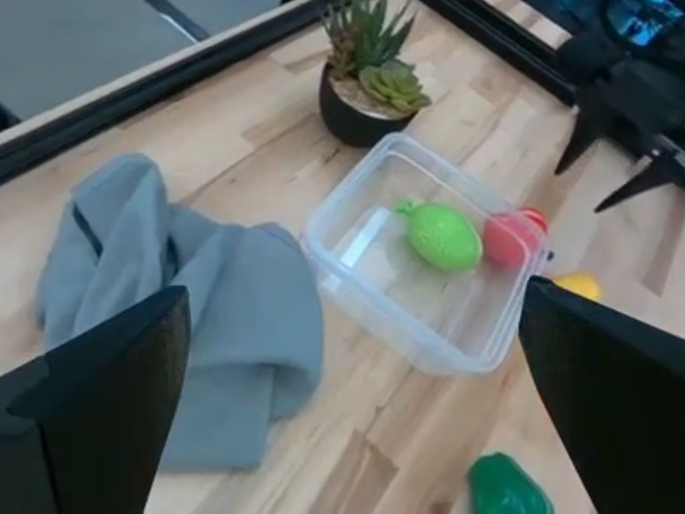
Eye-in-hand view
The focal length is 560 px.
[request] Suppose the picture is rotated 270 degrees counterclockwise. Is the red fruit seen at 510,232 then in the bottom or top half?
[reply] bottom
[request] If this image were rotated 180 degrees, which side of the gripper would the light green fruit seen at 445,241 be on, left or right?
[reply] left
